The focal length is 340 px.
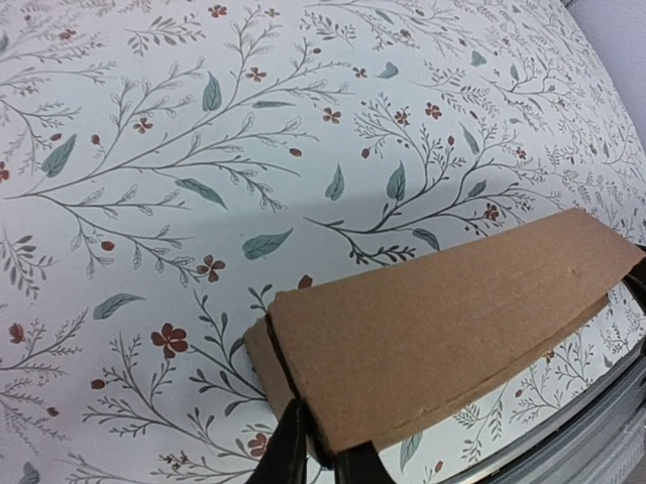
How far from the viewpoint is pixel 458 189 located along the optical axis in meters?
0.249

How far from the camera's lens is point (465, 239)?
0.783 ft

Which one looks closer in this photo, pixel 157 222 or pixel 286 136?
pixel 157 222

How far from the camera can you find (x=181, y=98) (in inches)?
8.07

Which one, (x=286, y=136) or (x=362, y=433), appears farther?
(x=286, y=136)

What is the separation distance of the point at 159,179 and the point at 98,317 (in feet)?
0.287

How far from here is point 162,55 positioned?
20.9cm

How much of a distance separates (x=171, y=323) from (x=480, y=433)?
0.221 meters

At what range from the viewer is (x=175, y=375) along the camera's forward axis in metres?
0.163

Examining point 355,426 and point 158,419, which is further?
point 158,419

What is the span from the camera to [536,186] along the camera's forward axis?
0.923 ft

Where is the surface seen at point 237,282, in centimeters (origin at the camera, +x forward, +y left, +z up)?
(18.6, 4.6, -2.6)

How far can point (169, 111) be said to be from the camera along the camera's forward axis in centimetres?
20.0

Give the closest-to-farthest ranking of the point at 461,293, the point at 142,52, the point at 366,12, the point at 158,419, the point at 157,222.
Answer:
the point at 461,293 < the point at 158,419 < the point at 157,222 < the point at 142,52 < the point at 366,12

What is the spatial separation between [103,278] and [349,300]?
0.144 m

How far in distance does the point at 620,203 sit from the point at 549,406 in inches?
11.93

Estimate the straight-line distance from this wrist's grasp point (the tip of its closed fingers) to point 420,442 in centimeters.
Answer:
14.1

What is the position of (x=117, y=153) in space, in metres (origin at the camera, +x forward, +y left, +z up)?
(0.184, 0.125, 0.051)

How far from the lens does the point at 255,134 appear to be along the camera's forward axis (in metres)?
0.213

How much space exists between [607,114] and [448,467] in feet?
1.845

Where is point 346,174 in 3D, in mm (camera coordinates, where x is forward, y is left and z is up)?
(223, -18, 41)

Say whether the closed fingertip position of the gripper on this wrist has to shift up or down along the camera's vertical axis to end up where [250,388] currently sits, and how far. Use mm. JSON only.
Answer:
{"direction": "down", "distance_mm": 30}

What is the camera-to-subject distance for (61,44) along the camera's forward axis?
188mm

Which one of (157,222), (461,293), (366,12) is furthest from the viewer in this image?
(366,12)

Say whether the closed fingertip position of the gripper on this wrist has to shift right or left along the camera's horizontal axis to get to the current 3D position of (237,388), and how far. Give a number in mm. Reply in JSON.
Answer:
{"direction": "left", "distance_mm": 45}

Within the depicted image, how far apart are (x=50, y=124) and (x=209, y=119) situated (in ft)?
0.374

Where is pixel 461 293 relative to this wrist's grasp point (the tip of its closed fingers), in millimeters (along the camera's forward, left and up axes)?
(13, -46, 34)
